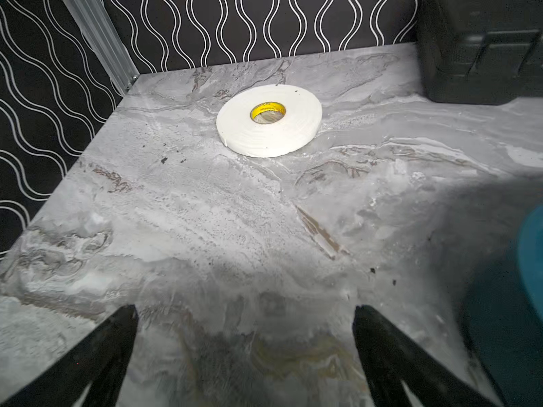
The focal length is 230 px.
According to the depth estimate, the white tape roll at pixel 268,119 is 0.272 meters from the camera.
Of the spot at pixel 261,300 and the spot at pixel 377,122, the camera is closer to the spot at pixel 261,300.
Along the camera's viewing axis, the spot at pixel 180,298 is 0.162 meters out.
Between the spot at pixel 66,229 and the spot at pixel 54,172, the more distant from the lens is the spot at pixel 54,172.
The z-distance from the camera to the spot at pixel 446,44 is 0.230 meters.
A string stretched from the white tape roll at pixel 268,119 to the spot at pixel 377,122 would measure 0.118 meters.
